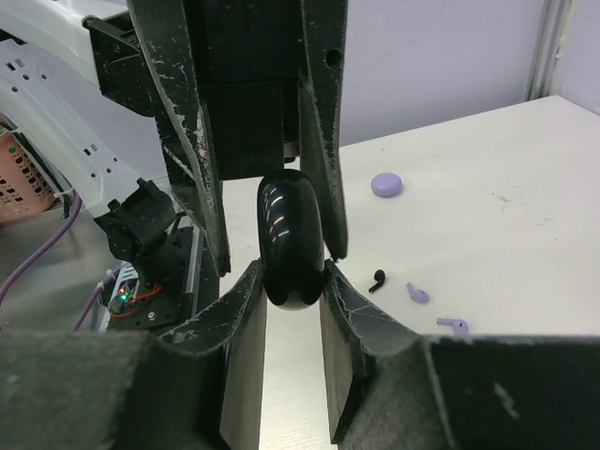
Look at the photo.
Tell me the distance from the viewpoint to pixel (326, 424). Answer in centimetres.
34.6 cm

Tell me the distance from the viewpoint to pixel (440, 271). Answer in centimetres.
45.7 cm

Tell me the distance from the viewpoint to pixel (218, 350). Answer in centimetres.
6.3 cm

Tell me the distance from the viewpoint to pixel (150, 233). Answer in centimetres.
45.5 cm

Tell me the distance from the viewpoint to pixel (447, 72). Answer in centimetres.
73.2 cm

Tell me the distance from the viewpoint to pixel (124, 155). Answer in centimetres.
74.8 cm

